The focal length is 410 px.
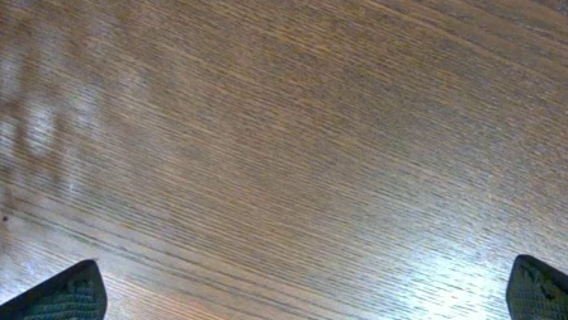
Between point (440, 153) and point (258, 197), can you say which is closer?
point (440, 153)

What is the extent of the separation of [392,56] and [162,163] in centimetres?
11.6

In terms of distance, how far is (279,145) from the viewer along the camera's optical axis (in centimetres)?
18.4

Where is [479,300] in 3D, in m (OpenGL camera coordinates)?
(0.094, -0.067, -0.195)

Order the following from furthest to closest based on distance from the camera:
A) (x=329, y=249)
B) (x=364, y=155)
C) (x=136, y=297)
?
(x=136, y=297) > (x=329, y=249) > (x=364, y=155)

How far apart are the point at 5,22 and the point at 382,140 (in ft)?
0.575

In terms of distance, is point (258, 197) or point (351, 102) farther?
point (258, 197)

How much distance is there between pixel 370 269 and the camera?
20.0 centimetres

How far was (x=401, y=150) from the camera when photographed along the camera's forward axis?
0.174 metres

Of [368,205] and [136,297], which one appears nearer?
[368,205]

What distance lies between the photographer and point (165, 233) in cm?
21.6

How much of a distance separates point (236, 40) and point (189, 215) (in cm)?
9.0

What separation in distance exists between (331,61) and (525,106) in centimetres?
7.9

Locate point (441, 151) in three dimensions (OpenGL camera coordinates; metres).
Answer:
(0.067, 0.003, -0.170)

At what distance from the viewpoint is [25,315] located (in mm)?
74

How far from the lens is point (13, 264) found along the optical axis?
9.71 inches

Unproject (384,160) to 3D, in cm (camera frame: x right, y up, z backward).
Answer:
(4.4, 0.0, -17.7)

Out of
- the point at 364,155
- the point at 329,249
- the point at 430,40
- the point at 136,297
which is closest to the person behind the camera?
the point at 430,40

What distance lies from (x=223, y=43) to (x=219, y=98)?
0.024m

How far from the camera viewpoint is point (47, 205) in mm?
224

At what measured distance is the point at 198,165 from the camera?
7.73 inches

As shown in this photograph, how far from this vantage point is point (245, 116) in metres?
0.182
